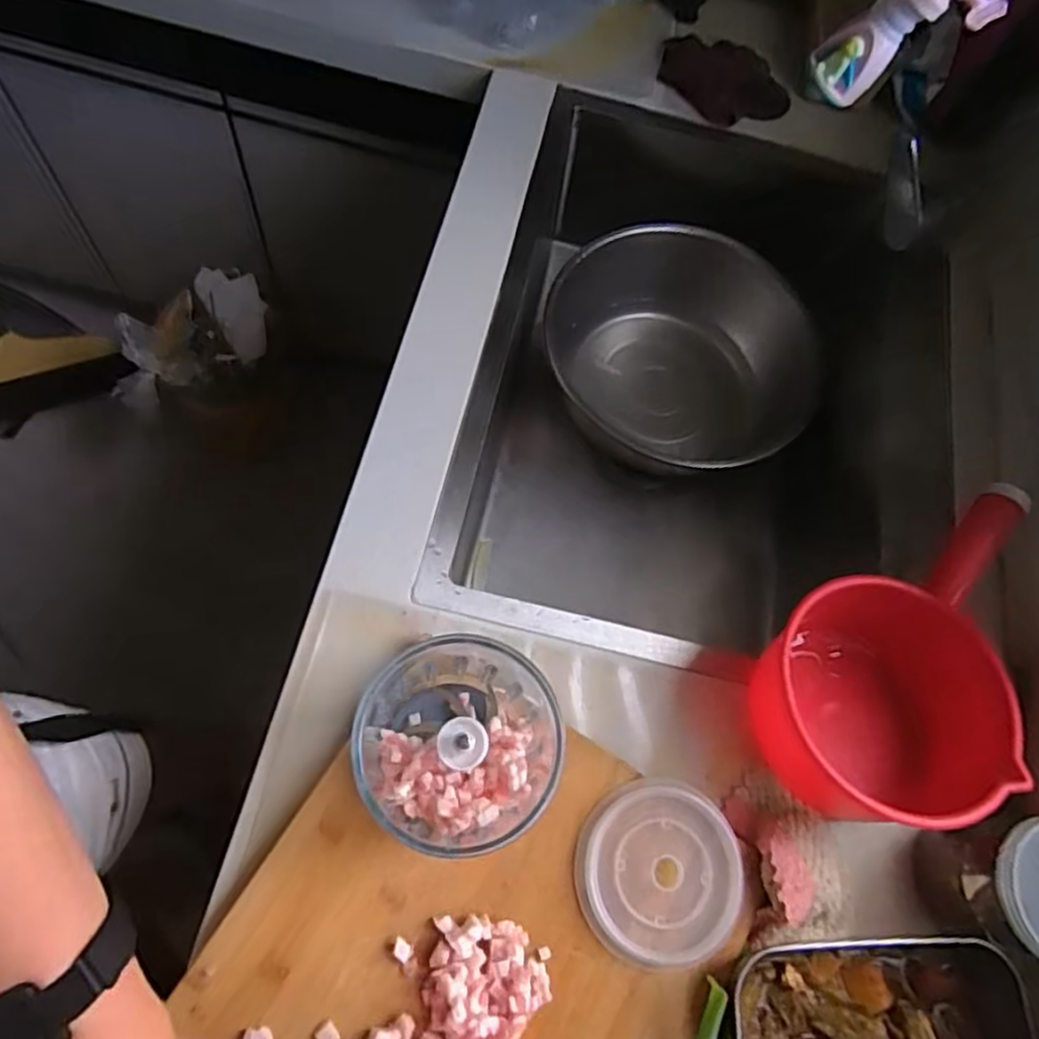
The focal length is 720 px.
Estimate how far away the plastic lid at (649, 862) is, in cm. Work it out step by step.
Opposite edges: (661, 778), (661, 969)
Real size ≈ 12.9 cm
Apparent size = 969 − 778 = 191 px
Distance = focal length × real size / apparent size = 720 × 12.9 / 191 = 48.6 cm
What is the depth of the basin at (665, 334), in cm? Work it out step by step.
Opposite edges: (546, 350), (820, 350)
Real size ≈ 32.5 cm
Apparent size = 820 − 546 = 274 px
Distance = focal length × real size / apparent size = 720 × 32.5 / 274 = 85.4 cm
